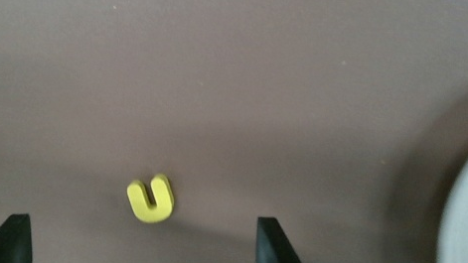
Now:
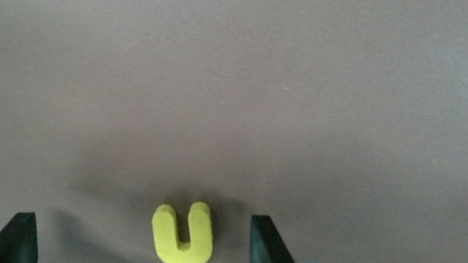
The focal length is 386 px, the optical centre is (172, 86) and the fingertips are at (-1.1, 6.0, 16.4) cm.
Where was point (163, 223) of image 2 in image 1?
[135, 193]
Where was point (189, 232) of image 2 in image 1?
[154, 196]
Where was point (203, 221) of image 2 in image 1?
[161, 186]
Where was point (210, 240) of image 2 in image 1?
[169, 199]
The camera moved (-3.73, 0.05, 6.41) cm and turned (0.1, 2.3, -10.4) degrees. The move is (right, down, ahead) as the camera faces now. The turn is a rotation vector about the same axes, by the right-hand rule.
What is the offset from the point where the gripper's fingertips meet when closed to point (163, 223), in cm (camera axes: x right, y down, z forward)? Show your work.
Match in image 1: (135, 193)
Lens distortion: small
With the camera's turn undone = (135, 193) rotated by (-0.1, -2.3, 10.4) degrees = (100, 184)
Parallax in x = 100 - 163 = -63 px
Pixels from centre = 100 - 172 = -72 px
Depth = (focal length * move right - pixels from centre * move ahead) / parallax = (386 * (-3.73) - (-72) * 6.41) / (-63) = (-1439.78 - (-461.52)) / (-63) = -978.26 / (-63) = 15.5 cm
Right of the camera = (x - centre x) * depth / focal length = (163 - 172) * 15.5 / 386 = -0.4 cm
Down from the camera = (y - centre y) * depth / focal length = (223 - 86) * 15.5 / 386 = 5.5 cm
Offset = (right, down, depth) - fingertips = (-0.4, 5.5, 15.5) - (-1.1, 6.0, 16.4) = (0.7, -0.5, -0.9) cm
If I closed now, would that point be between the fingertips? yes
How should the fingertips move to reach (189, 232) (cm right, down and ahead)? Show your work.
Match in image 1: (154, 196)
Lens distortion: small
With the camera's turn undone = (154, 196) rotated by (-0.1, -2.3, 10.4) degrees = (119, 191)
Parallax in x = 119 - 189 = -70 px
Pixels from centre = 119 - 172 = -53 px
Depth = (focal length * move right - pixels from centre * move ahead) / parallax = (386 * (-3.73) - (-53) * 6.41) / (-70) = (-1439.78 - (-339.73)) / (-70) = -1100.05 / (-70) = 15.7 cm
Right of the camera = (x - centre x) * depth / focal length = (189 - 172) * 15.7 / 386 = 0.7 cm
Down from the camera = (y - centre y) * depth / focal length = (232 - 86) * 15.7 / 386 = 5.9 cm
Offset = (right, down, depth) - fingertips = (0.7, 5.9, 15.7) - (-1.1, 6.0, 16.4) = (1.8, -0.1, -0.7) cm
If I closed now, would that point be between the fingertips? yes
